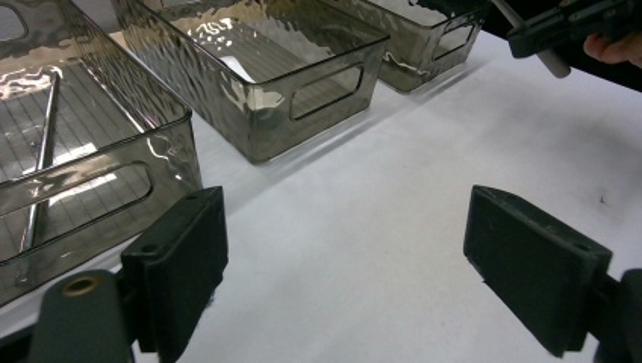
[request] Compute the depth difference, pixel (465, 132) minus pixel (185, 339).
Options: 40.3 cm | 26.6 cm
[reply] 26.6 cm
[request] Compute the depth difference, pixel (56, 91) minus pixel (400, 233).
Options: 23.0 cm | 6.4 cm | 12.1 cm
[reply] 6.4 cm
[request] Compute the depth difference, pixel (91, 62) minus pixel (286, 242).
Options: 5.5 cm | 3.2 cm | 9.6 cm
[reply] 9.6 cm
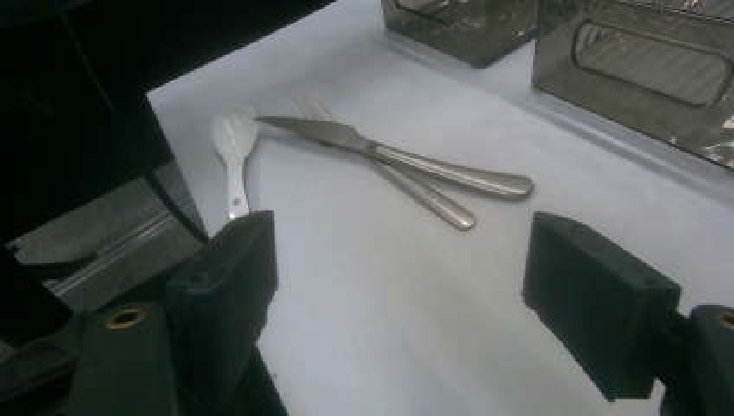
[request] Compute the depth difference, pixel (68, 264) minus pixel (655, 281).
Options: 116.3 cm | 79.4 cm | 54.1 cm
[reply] 116.3 cm
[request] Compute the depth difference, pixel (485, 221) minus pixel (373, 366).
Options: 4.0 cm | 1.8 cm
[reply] 4.0 cm
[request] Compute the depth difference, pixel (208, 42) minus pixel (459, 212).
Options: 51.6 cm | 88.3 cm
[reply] 88.3 cm
